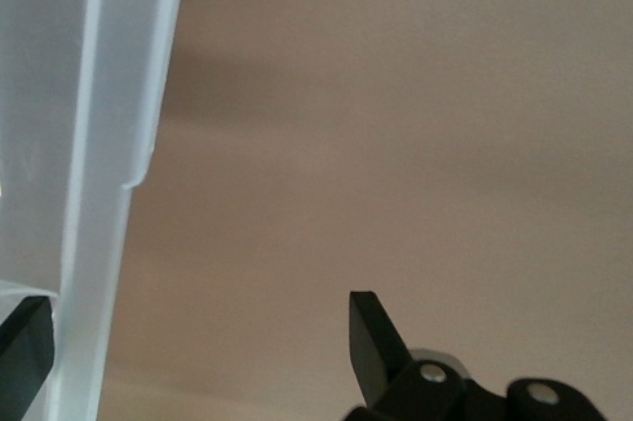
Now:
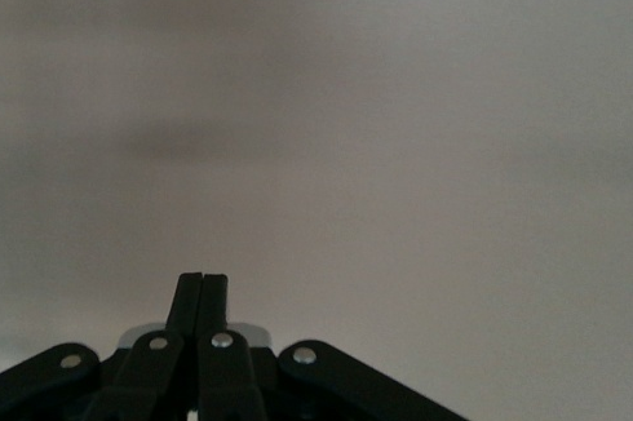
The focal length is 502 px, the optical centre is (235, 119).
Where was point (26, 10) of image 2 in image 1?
[271, 49]
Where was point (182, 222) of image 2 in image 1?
[373, 289]
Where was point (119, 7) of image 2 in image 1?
[389, 64]
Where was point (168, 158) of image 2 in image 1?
[383, 227]
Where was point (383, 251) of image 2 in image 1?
[570, 337]
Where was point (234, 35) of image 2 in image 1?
[508, 116]
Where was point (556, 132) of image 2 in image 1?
out of view
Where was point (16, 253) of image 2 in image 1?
[170, 297]
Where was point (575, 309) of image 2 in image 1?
out of view
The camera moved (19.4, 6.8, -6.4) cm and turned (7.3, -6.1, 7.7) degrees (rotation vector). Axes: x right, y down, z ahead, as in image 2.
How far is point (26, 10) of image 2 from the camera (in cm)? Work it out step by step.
Same point in image 1: (271, 49)
Lens distortion: small
Corrected for the turn = (271, 49) rotated by (-7.3, 6.1, -7.7) degrees = (319, 105)
Shift in x = 319 - 26 = 293 px
Pixels from centre = 319 - 235 = 84 px
Depth = (focal length * move right - pixels from centre * move ahead) / shift = (502 * 19.4 - 84 * (-6.4)) / 293 = (9738.8 - (-537.6)) / 293 = 10276.4 / 293 = 35.1 cm
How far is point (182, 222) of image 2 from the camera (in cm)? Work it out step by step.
Same point in image 1: (373, 289)
Lens distortion: small
Corrected for the turn = (373, 289) rotated by (-7.3, 6.1, -7.7) degrees = (470, 346)
Shift in x = 470 - 182 = 288 px
Pixels from centre = 470 - 235 = 235 px
Depth = (focal length * move right - pixels from centre * move ahead) / shift = (502 * 19.4 - 235 * (-6.4)) / 288 = (9738.8 - (-1504)) / 288 = 11242.8 / 288 = 39.0 cm
